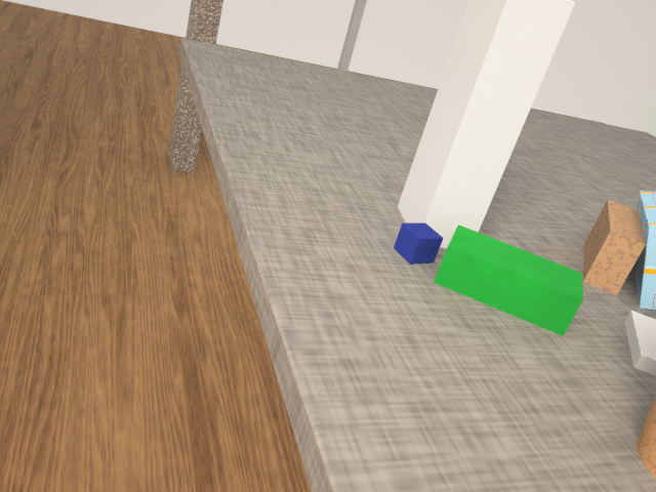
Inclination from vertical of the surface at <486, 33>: 0 deg
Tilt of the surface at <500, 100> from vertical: 0 deg
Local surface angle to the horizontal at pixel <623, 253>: 90 deg
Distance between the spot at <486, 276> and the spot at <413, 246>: 2.9 inches
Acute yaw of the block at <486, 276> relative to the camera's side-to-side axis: 21 deg
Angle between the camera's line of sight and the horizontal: 27 deg
